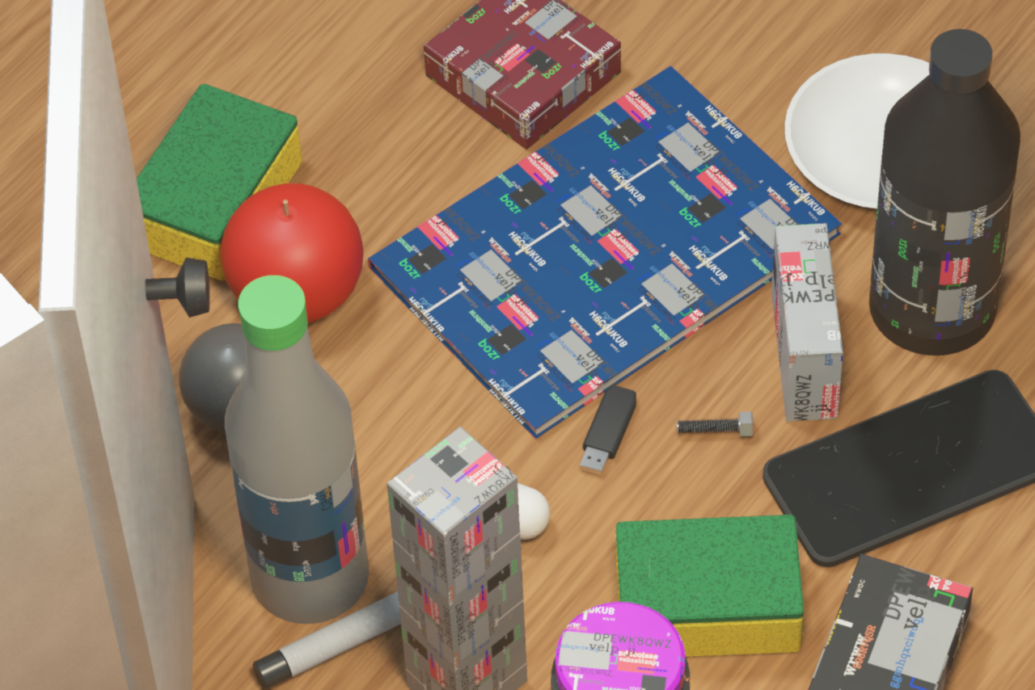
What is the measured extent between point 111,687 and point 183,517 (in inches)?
8.05

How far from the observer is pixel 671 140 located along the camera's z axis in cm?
194.9

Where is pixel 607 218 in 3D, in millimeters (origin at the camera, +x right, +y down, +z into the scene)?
(48, -68, 1919)

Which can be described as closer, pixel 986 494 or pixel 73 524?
pixel 73 524

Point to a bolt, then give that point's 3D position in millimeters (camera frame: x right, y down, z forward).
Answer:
(718, 425), at (103, 41, 1840)

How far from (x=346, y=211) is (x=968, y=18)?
38.4 centimetres

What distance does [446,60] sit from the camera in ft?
6.441

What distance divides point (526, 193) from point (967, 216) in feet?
0.878

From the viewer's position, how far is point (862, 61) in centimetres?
196.5

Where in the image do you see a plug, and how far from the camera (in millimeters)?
[607,428], 1841 millimeters

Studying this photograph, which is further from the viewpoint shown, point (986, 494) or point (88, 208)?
point (986, 494)

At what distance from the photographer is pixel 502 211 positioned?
75.73 inches

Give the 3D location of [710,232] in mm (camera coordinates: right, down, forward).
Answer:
(103, -60, 1911)

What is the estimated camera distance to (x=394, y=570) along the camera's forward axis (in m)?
1.804

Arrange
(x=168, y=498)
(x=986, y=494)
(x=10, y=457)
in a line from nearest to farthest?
(x=10, y=457) → (x=168, y=498) → (x=986, y=494)

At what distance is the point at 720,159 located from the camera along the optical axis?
1.940 metres

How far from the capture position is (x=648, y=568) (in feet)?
5.760

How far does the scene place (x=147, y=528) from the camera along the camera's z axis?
62.53 inches

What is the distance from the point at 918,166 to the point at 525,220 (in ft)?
0.828
